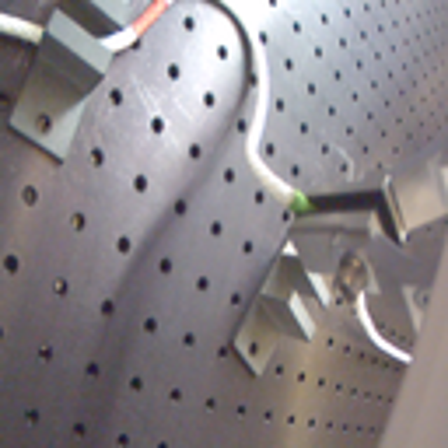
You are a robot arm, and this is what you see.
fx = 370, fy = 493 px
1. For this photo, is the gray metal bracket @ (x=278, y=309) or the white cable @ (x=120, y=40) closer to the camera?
the white cable
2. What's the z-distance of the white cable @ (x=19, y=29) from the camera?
approximately 13.6 centimetres
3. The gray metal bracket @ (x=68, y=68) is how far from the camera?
approximately 14.6 centimetres
